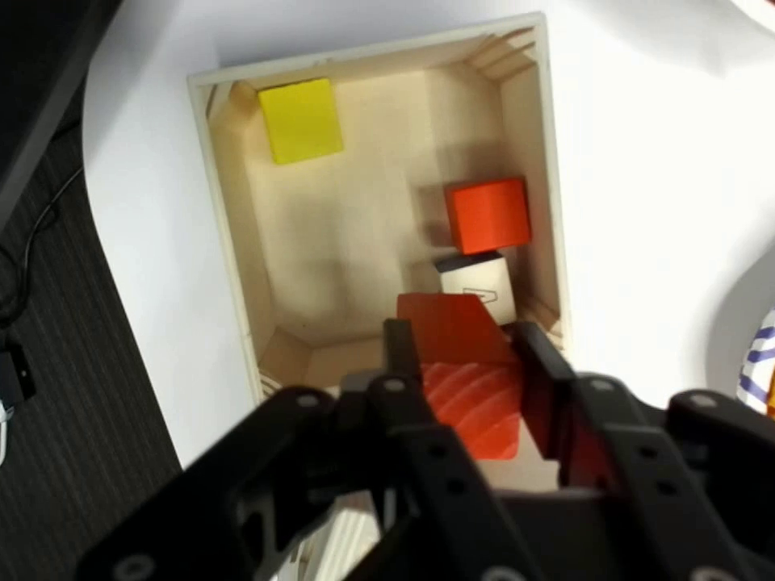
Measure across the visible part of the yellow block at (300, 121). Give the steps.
True span ~ 3.1 cm
Edges: (266, 128), (337, 114)
Span in the image = sqrt((337 - 266)**2 + (128 - 114)**2) = 72 px
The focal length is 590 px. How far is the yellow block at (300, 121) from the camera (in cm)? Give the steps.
Depth = focal length * true span / span in the image = 590 * 3.1 / 72 = 25.4 cm
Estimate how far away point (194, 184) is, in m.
0.284
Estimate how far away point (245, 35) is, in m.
0.269
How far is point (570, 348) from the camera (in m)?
0.238
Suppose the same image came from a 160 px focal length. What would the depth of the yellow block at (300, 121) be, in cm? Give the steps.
Depth = focal length * true span / span in the image = 160 * 3.1 / 72 = 6.9 cm
